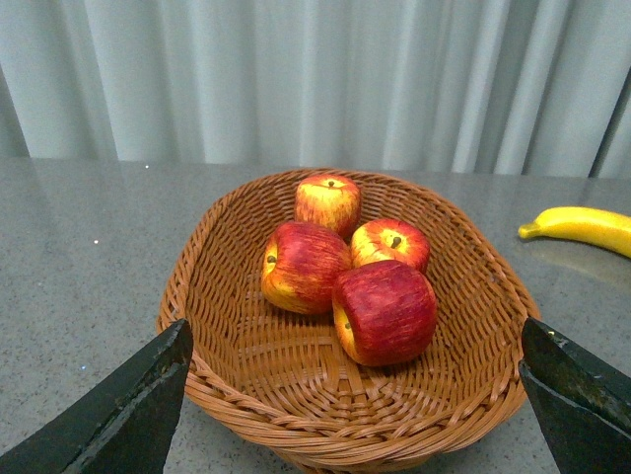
The apple @ (385, 311) — how wide is it in reality in cm? Answer in JSON.
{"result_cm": 6.9}
What is the depth value of the apple @ (385, 311) in cm? Answer in JSON.
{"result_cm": 23.5}
